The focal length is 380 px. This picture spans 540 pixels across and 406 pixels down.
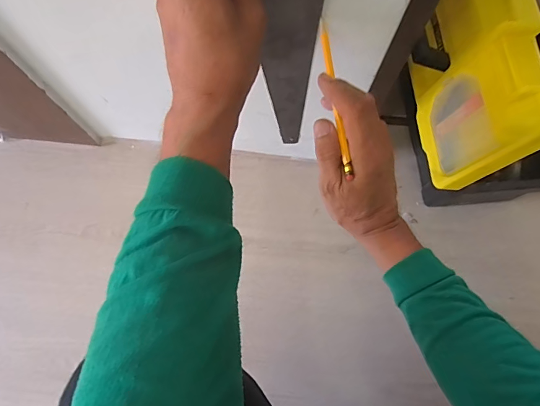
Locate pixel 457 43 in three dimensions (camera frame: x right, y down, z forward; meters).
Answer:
(0.229, -0.195, 0.462)

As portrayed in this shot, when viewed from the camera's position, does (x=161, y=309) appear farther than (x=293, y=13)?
No

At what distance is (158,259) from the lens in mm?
218

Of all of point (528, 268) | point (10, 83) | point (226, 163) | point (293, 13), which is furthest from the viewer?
point (528, 268)

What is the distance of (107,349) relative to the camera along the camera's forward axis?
0.197m

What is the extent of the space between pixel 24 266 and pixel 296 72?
0.588m

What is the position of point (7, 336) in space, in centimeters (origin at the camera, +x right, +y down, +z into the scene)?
(-46.0, 23.5, 65.6)

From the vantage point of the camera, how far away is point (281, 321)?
25.74 inches

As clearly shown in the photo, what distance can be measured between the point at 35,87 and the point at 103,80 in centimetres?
9.2

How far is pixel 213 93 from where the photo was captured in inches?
10.40

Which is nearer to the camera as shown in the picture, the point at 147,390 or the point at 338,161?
the point at 147,390

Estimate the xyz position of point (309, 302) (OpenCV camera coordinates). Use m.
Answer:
(0.071, 0.178, 0.668)

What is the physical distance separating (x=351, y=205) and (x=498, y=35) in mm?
249

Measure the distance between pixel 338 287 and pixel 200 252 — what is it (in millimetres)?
492

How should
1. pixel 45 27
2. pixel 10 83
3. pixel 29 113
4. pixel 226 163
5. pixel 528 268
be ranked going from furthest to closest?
pixel 528 268, pixel 29 113, pixel 10 83, pixel 45 27, pixel 226 163

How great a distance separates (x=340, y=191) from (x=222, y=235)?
0.168 metres

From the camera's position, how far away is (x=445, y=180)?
522mm

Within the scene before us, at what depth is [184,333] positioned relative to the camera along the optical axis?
0.676ft

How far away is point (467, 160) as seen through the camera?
470 mm

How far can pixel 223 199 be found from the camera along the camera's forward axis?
252mm

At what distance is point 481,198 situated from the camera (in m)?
0.667

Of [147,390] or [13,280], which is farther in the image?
[13,280]

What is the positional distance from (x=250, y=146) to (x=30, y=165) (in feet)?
1.357
